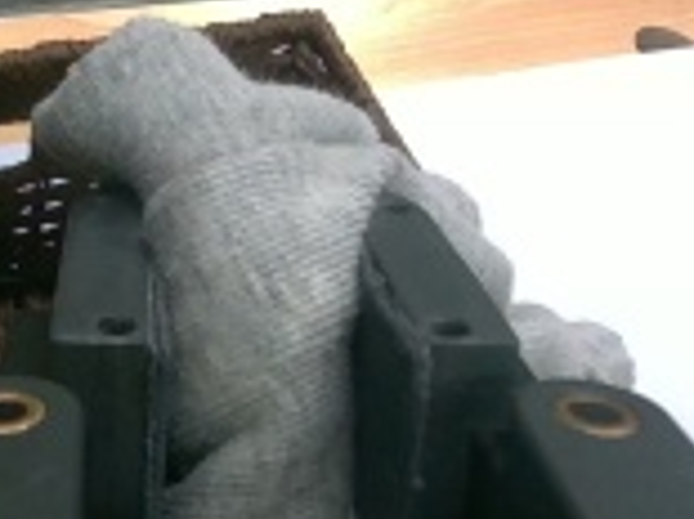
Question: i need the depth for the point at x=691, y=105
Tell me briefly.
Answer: The depth of the point at x=691, y=105 is 568 millimetres.

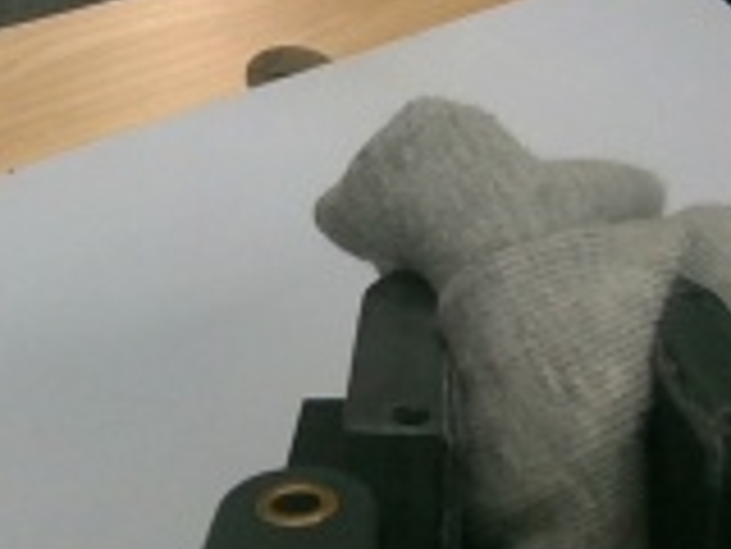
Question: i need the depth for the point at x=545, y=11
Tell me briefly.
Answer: The depth of the point at x=545, y=11 is 516 millimetres.

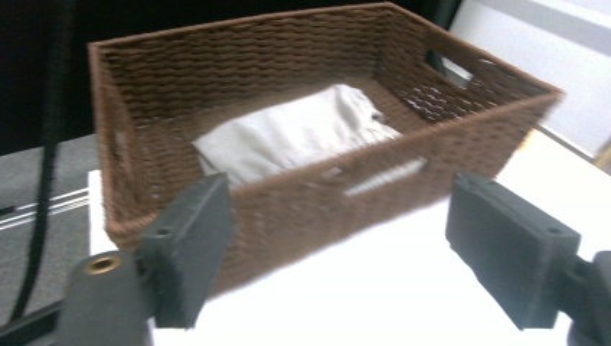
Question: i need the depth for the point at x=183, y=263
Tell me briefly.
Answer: The depth of the point at x=183, y=263 is 67 millimetres.

